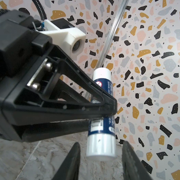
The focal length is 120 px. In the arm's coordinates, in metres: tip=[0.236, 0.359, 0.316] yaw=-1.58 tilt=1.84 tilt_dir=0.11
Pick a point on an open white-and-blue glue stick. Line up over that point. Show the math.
Open white-and-blue glue stick: at (102, 140)
Spot straight below the gripper: (100, 147)
Gap right in the picture ≈ -0.001 m
Gap up in the picture ≈ -0.001 m
Picture right, in the arm's axes = (cos(yaw), sin(yaw)) = (cos(-1.58), sin(-1.58)) = (-0.009, -1.000)
Picture up, in the arm's axes = (-sin(yaw), cos(yaw)) = (1.000, -0.009)
Move = gap right × picture right + gap up × picture up = -0.001 × (-0.009, -1.000) + (-0.001) × (1.000, -0.009) = (-0.001, 0.001) m
New position = tip + move = (0.236, 0.359) + (-0.001, 0.001) = (0.235, 0.360) m
Distance to move = √((-0.001)² + 0.001²) = 0.001 m
Lined up before the move (within 0.02 m)? 0.001 < 0.02, so yes
